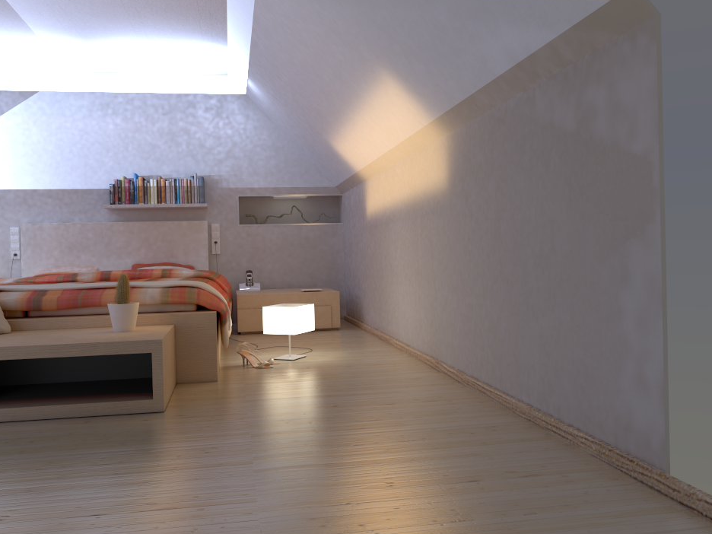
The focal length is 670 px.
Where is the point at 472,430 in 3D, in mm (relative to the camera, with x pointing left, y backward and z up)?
(-412, -2406, -583)

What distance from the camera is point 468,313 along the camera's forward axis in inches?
126

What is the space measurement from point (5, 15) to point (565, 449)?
4672 millimetres

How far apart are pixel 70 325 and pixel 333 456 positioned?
1837 mm

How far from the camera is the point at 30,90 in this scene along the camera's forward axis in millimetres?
6115

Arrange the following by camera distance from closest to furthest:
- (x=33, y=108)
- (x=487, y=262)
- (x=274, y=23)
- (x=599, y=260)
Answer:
(x=599, y=260)
(x=487, y=262)
(x=274, y=23)
(x=33, y=108)

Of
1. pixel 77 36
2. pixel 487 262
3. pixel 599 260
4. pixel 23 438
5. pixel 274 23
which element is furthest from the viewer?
pixel 77 36

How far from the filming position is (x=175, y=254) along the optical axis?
20.6 feet

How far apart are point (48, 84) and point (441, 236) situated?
4.43 meters

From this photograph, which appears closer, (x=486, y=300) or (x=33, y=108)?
(x=486, y=300)

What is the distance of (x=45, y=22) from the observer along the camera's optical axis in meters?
4.86

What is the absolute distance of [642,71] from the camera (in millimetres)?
1818

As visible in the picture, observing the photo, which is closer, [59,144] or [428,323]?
[428,323]

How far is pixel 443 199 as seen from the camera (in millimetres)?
3521

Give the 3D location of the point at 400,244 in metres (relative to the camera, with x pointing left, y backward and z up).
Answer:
(-0.29, -4.44, 0.15)

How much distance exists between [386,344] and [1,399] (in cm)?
253

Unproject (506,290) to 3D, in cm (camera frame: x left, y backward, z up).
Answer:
(-61, -276, -9)

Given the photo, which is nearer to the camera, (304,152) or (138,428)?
(138,428)

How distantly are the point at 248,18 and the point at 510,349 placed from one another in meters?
2.98

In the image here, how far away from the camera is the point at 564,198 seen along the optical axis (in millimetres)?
2257

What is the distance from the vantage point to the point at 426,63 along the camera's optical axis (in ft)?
9.80

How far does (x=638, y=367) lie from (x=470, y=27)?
1.35m

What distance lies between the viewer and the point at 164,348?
9.53 feet
